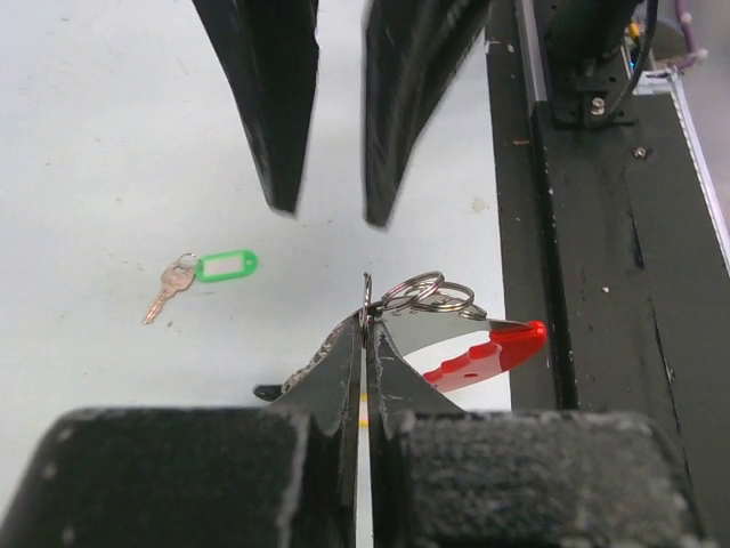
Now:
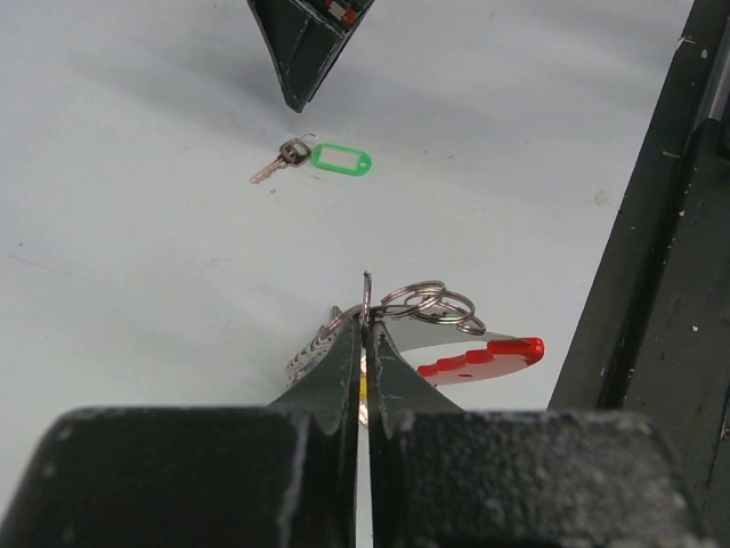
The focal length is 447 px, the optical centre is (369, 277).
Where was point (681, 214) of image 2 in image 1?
[551, 192]
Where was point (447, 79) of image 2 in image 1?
hidden
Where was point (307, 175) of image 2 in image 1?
[198, 294]
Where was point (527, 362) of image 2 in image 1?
moved
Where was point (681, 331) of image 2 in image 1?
[596, 297]
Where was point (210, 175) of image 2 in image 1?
[99, 334]
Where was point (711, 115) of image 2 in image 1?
[537, 98]
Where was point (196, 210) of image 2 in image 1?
[97, 376]
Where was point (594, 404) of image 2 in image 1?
[554, 397]
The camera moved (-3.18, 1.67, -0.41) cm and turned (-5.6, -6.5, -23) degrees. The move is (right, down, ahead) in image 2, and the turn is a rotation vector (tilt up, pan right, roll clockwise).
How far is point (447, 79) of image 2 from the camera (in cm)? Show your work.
In image 1: hidden, so can't triangulate
Depth ≈ 38.6 cm
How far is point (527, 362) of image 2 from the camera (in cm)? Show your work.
In image 1: it moved, so can't triangulate
Depth ≈ 17.5 cm
